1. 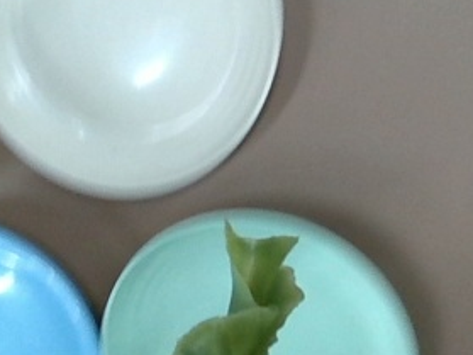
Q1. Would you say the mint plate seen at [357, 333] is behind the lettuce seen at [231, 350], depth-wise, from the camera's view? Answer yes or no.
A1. yes

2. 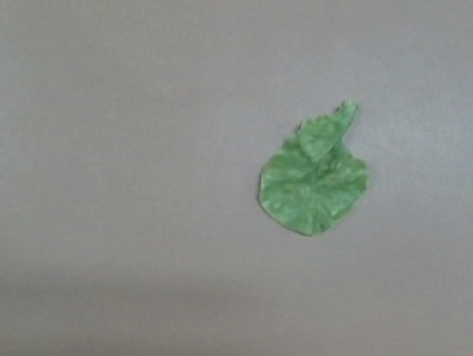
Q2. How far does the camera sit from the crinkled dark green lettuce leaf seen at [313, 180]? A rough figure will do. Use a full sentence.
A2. The depth of the crinkled dark green lettuce leaf seen at [313, 180] is 63 centimetres.

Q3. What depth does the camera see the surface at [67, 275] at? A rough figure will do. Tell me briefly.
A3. The scene depth at the surface at [67, 275] is 65 centimetres.

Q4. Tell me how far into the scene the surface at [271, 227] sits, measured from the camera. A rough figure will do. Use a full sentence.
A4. The z-distance from the camera to the surface at [271, 227] is 63 centimetres.

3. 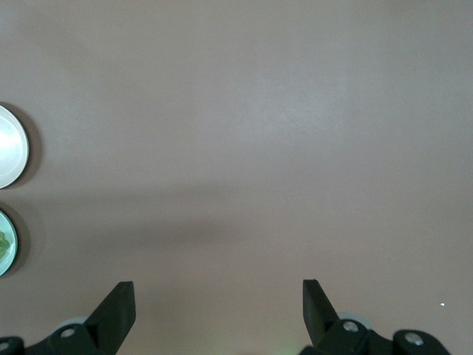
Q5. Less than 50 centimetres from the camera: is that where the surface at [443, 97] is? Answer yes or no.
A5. no

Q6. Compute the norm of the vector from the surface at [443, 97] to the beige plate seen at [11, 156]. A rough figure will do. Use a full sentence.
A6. The beige plate seen at [11, 156] lies at a distance from the surface at [443, 97] of about 95 centimetres.

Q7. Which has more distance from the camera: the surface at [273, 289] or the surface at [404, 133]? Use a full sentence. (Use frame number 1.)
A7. Of the surface at [404, 133] and the surface at [273, 289], the one with the larger depth is the surface at [404, 133].

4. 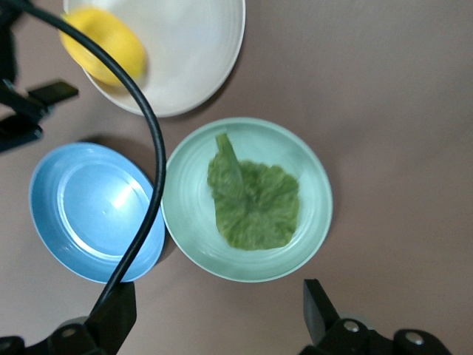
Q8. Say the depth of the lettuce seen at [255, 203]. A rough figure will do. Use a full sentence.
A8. The range from the camera to the lettuce seen at [255, 203] is 33 centimetres.

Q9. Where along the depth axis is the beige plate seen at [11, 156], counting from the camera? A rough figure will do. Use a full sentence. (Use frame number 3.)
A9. In camera coordinates, the beige plate seen at [11, 156] has a depth of 62 centimetres.

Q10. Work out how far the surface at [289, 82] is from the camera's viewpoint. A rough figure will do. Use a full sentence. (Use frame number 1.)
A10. The surface at [289, 82] has a depth from the camera of 37 centimetres.

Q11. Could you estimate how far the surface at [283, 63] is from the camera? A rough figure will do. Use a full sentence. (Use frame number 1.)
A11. The surface at [283, 63] has a depth from the camera of 37 centimetres.

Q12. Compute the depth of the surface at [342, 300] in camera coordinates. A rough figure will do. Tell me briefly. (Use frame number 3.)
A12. The depth of the surface at [342, 300] is 67 centimetres.

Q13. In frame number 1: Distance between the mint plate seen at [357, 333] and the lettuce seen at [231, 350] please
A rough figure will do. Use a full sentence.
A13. As the crow flies, the mint plate seen at [357, 333] to the lettuce seen at [231, 350] is 24 centimetres.

